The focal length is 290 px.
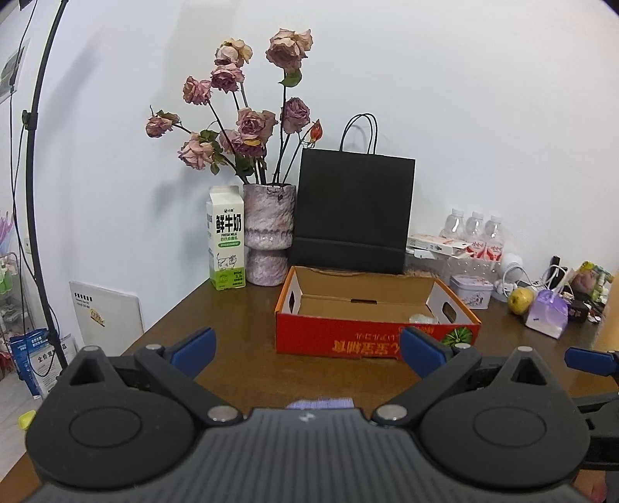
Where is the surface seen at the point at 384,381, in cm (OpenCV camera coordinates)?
(10.8, 17.4, 37.0)

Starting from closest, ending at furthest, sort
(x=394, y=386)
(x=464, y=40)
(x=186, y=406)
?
(x=186, y=406) < (x=394, y=386) < (x=464, y=40)

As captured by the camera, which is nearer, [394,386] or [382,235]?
[394,386]

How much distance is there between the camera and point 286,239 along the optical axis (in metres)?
0.653

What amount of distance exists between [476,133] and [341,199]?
1.414 ft

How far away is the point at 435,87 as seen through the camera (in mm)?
609

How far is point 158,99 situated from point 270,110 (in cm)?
37.0

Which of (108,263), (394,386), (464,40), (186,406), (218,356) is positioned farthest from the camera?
(108,263)

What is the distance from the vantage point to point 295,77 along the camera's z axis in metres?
0.432

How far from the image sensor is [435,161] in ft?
2.184

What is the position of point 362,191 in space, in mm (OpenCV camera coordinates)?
(117, -142, 603)

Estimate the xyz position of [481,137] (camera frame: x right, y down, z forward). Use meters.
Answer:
(0.468, -0.323, 0.628)

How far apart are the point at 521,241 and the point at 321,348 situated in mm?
691

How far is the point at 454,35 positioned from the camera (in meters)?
0.549

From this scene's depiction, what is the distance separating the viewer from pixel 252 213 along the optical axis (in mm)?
630

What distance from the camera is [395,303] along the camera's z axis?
62.7 cm

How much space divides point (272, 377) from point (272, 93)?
0.662 m

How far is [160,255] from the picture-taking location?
0.824 m

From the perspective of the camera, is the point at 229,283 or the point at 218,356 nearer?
the point at 218,356

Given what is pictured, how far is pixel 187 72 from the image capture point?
662mm

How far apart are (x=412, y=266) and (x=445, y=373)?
0.611 m

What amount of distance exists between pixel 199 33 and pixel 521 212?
1086mm

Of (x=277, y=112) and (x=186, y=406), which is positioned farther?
(x=277, y=112)
